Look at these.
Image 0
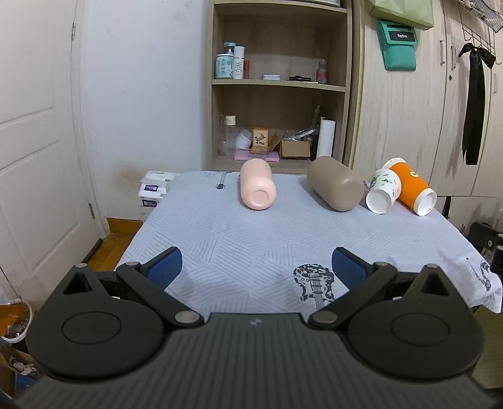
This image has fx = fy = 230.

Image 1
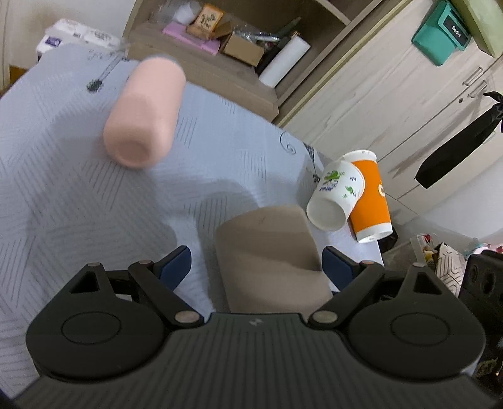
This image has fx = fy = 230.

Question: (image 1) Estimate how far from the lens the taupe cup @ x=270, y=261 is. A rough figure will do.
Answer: It's 15 centimetres away.

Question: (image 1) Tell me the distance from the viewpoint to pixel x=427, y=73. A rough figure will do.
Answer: Close to 46 centimetres.

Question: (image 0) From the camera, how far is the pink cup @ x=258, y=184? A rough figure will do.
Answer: The camera is 38 centimetres from the pink cup @ x=258, y=184.

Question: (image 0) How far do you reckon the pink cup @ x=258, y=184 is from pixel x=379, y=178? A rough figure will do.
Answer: It comes to 24 centimetres.

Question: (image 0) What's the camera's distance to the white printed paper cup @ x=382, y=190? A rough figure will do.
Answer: The white printed paper cup @ x=382, y=190 sits about 38 centimetres away.

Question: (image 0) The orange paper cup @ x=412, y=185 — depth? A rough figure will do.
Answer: Estimated at 41 centimetres.

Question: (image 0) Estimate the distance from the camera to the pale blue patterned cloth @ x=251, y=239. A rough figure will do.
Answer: Estimated at 33 centimetres.

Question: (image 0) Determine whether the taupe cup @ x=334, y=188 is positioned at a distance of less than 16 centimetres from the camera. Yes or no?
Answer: no

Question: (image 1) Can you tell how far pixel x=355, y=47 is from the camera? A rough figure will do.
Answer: Looks like 45 centimetres.

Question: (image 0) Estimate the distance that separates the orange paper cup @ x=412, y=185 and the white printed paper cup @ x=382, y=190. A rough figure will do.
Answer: Just about 10 centimetres.

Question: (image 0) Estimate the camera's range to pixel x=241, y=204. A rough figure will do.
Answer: 42 centimetres from the camera.

